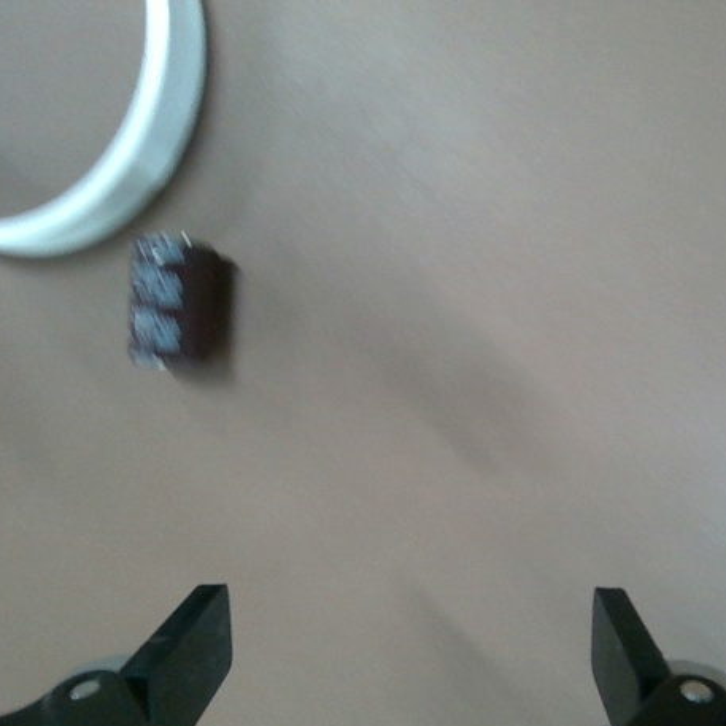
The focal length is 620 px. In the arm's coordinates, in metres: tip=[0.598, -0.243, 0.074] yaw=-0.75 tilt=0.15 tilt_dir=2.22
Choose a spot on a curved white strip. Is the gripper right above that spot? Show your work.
Curved white strip: pixel (139, 159)
Where the gripper would land: (452, 535)
Error right in the picture ≈ -0.114 m
Error up in the picture ≈ 0.146 m
Picture right, in the arm's axes = (cos(yaw), sin(yaw)) = (cos(-0.75), sin(-0.75)) = (0.732, -0.682)
Picture up, in the arm's axes = (-sin(yaw), cos(yaw)) = (0.682, 0.732)
Move = error right · picture right + error up · picture up = -0.114 · (0.732, -0.682) + 0.146 · (0.682, 0.732) = (0.016, 0.185) m
Target = tip + move = (0.598, -0.243) + (0.016, 0.185) = (0.614, -0.058) m
Length of the move = √(0.016² + 0.185²) = 0.186 m
Lined up (within 0.02 m)? 0.186 ≥ 0.02, so no
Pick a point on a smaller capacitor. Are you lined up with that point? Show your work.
Smaller capacitor: pixel (178, 274)
Where the gripper would land: (452, 535)
Error right in the picture ≈ -0.093 m
Error up in the picture ≈ 0.101 m
Picture right, in the arm's axes = (cos(yaw), sin(yaw)) = (cos(-0.75), sin(-0.75)) = (0.732, -0.682)
Picture up, in the arm's axes = (-sin(yaw), cos(yaw)) = (0.682, 0.732)
Move = error right · picture right + error up · picture up = -0.093 · (0.732, -0.682) + 0.101 · (0.682, 0.732) = (0.001, 0.137) m
Target = tip + move = (0.598, -0.243) + (0.001, 0.137) = (0.599, -0.106) m
Length of the move = √(0.001² + 0.137²) = 0.137 m
Lined up (within 0.02 m)? 0.137 ≥ 0.02, so no
